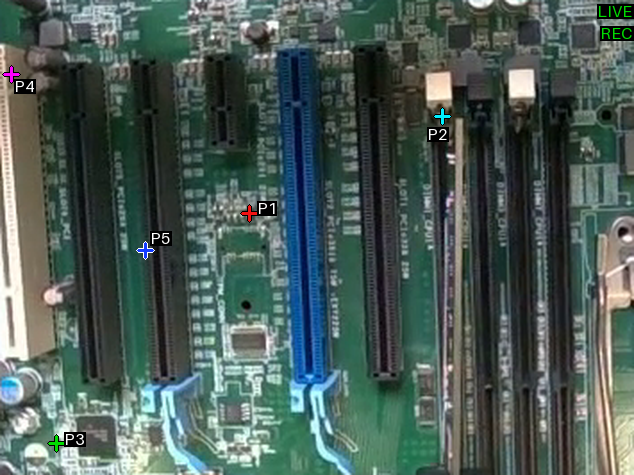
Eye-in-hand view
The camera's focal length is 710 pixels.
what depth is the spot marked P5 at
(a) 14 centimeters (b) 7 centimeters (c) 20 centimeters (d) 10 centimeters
c
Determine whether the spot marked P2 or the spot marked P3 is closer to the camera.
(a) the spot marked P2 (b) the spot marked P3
a
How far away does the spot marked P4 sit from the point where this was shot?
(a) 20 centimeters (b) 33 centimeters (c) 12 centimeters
a
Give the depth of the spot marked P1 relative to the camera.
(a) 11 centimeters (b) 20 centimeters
b
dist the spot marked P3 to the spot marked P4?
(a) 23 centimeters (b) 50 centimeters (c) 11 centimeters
c
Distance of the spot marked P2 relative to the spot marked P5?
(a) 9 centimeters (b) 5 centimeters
a
